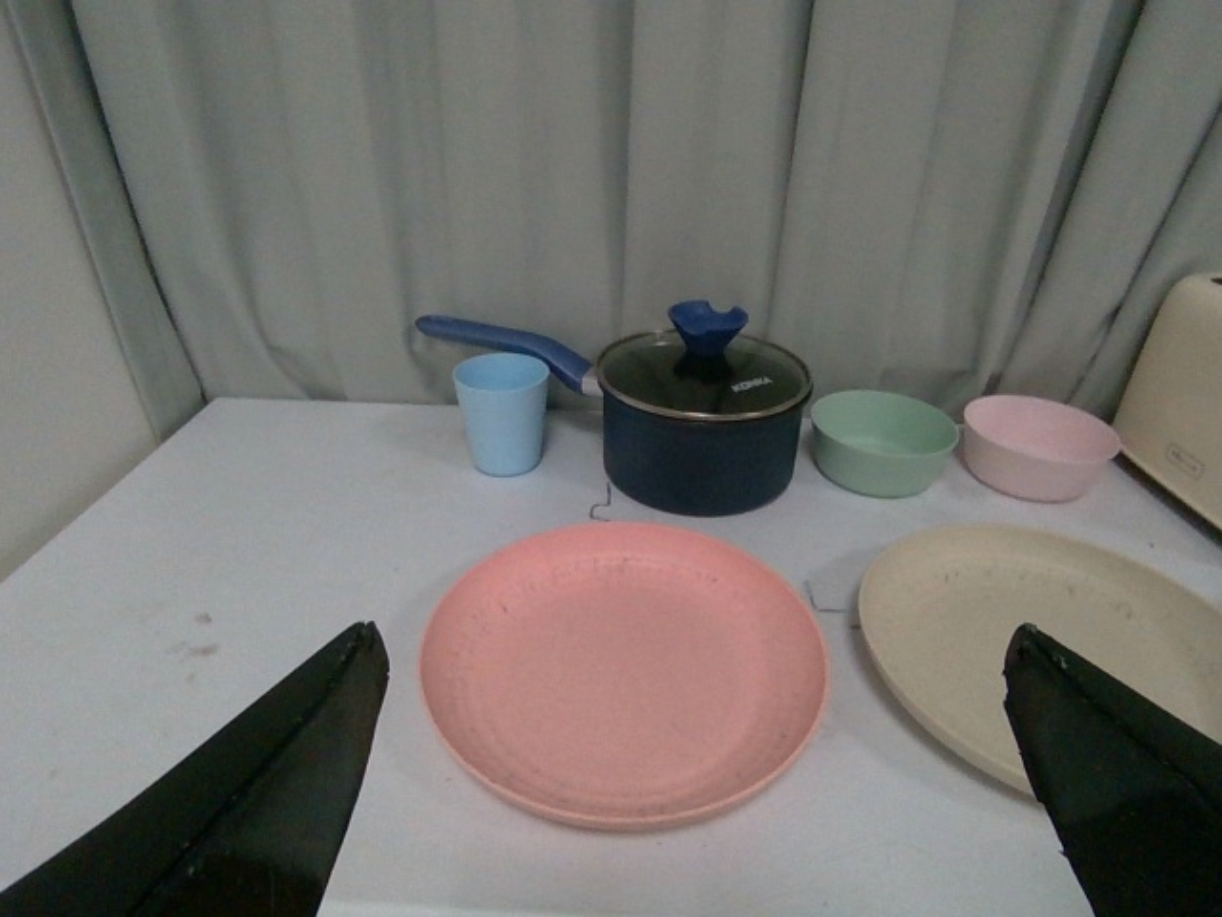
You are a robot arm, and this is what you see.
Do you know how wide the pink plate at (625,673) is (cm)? 21.7
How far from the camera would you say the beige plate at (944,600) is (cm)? 49.9
